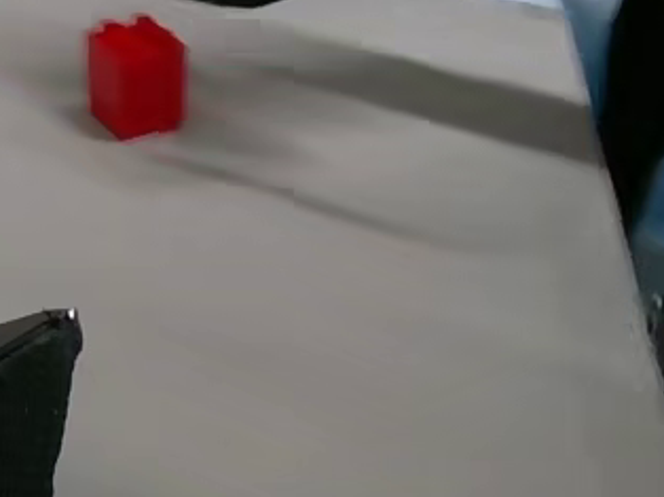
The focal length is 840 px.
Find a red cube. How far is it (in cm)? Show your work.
Location: (138, 75)
Opposite edges: (137, 15), (137, 138)
Span in the image = 138 - 15 = 123 px
Physical span: about 5.3 cm
Depth = focal length * physical span / span in the image = 840 * 5.3 / 123 = 36.2 cm
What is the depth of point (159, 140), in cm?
35.9
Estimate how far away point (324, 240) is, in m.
0.314
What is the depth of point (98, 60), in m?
0.345
